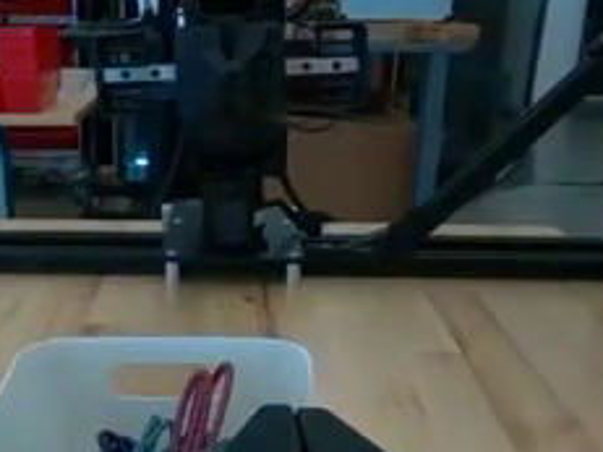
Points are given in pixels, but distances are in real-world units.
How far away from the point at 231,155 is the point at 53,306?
7.72 inches

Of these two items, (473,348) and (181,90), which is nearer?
(181,90)

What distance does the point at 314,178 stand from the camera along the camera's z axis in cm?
254.6

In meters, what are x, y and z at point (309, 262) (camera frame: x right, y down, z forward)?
(0.005, 0.034, 0.766)

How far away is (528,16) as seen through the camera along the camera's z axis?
10.101 feet

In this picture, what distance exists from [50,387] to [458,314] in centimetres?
39.1

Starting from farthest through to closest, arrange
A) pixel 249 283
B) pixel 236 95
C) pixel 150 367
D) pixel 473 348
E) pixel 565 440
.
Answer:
pixel 249 283, pixel 473 348, pixel 236 95, pixel 565 440, pixel 150 367

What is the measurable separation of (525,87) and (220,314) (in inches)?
104.71

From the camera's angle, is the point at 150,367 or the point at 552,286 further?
the point at 552,286

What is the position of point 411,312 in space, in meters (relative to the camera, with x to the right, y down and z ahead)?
(0.088, 0.071, 0.694)

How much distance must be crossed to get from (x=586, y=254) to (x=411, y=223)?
0.560 feet

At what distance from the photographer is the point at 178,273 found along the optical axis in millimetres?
749

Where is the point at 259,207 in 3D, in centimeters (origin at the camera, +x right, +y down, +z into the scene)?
(-3.9, -1.5, 76.7)

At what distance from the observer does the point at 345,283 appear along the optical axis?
0.753 m

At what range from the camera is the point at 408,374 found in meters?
0.575

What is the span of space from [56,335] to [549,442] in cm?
35.1

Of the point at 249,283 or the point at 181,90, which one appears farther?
the point at 249,283

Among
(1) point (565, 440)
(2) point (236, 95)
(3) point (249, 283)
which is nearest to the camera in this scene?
(1) point (565, 440)

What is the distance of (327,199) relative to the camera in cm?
256.7

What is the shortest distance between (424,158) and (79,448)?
2.214 meters

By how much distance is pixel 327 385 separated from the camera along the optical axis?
55.5 centimetres

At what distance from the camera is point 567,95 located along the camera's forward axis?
0.748m

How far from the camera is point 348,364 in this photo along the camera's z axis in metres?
0.590
